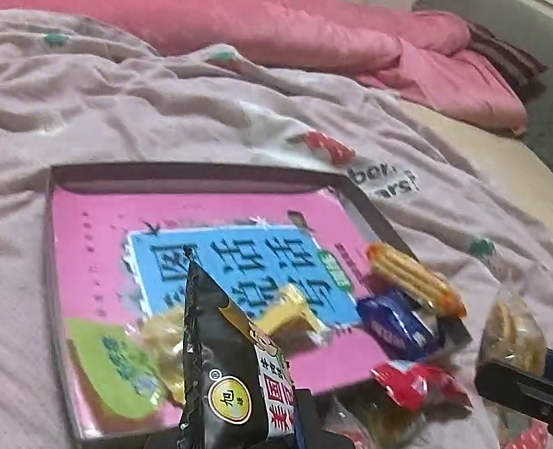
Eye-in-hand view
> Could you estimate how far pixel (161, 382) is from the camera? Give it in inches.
It's roughly 7.6 inches from the lens.
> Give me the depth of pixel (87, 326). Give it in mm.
It's 212 millimeters away.
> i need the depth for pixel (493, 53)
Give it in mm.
1445 millimeters or so.
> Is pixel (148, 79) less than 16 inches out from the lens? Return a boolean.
false
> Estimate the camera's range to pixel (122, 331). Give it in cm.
Estimated at 21.5 centimeters.
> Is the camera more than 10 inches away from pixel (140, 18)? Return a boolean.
true
